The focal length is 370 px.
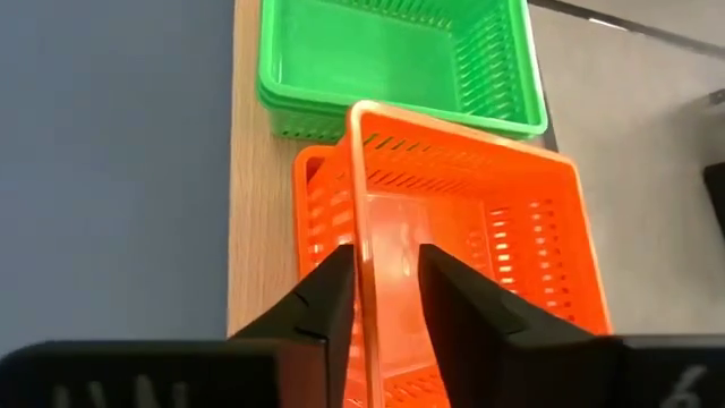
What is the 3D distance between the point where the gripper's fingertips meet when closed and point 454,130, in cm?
7.0

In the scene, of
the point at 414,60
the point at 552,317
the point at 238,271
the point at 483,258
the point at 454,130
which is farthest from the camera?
the point at 414,60

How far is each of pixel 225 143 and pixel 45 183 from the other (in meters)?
0.102

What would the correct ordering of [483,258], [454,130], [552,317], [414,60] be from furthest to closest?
[414,60] → [483,258] → [454,130] → [552,317]

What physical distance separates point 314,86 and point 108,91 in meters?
0.131

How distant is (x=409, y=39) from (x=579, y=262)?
18.5 cm

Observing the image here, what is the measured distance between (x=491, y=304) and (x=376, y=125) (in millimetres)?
86

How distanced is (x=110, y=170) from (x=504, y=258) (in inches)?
9.69

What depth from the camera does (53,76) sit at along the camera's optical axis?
0.731 ft

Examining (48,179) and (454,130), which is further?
(48,179)

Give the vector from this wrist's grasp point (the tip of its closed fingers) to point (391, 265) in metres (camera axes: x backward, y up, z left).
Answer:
(-0.089, -0.015, -0.007)

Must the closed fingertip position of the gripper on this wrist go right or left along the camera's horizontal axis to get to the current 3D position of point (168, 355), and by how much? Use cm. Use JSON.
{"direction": "left", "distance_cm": 2.8}

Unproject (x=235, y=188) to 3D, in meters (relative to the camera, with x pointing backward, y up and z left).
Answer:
(-0.207, 0.009, 0.070)

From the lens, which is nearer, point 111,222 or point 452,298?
point 452,298

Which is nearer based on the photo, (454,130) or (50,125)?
(454,130)

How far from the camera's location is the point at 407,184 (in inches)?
7.65

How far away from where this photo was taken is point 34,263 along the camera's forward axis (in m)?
0.198

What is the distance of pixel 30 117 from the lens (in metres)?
0.213

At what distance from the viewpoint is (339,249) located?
0.099 metres

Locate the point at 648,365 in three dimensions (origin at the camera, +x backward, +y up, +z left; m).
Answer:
(-0.035, -0.016, -0.028)

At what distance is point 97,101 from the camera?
22.8 cm

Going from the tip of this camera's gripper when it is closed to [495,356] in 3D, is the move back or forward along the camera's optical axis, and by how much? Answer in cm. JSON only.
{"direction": "back", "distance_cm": 4.8}

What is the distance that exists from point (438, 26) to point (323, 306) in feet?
0.866

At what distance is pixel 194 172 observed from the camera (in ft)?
0.781

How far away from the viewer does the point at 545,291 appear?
0.207 meters

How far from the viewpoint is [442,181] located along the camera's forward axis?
199mm

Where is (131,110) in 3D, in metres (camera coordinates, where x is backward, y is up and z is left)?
(-0.233, 0.060, 0.145)
